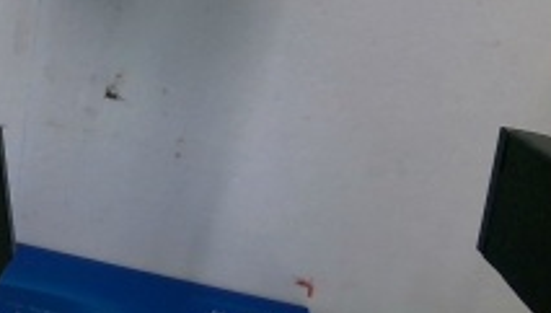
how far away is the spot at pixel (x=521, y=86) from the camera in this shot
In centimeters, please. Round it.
27
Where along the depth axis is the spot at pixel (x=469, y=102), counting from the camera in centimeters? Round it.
27
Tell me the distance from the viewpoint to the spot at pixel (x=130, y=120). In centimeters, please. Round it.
26
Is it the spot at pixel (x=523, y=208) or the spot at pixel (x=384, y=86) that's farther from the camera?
spot at pixel (x=384, y=86)
